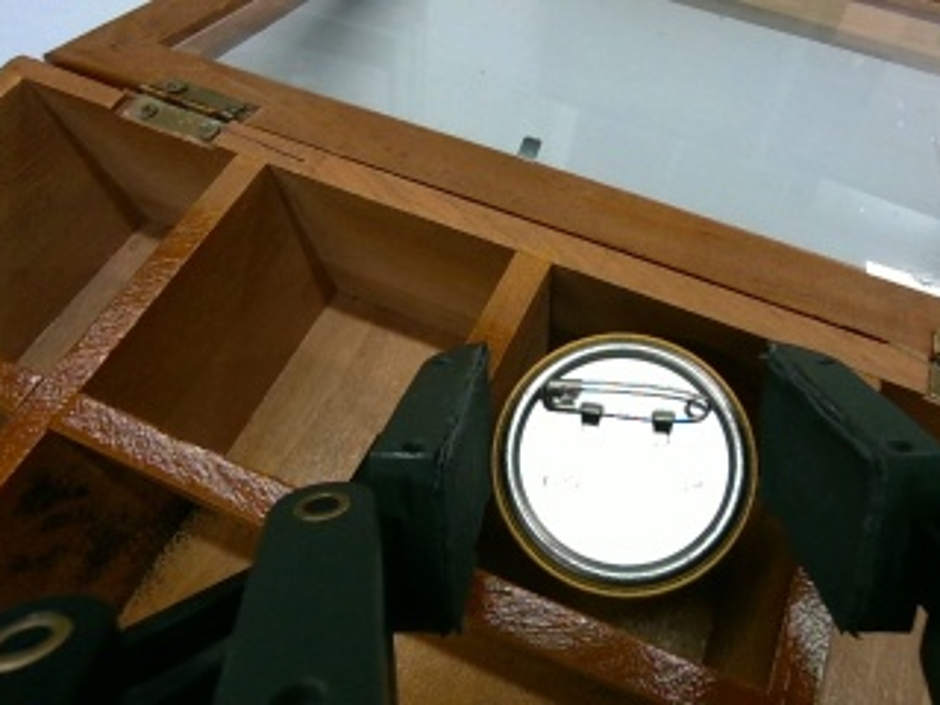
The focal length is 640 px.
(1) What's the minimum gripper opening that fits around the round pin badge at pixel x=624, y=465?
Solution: Roughly 1.5 in
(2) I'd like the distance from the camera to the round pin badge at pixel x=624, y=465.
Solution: Roughly 3.6 in
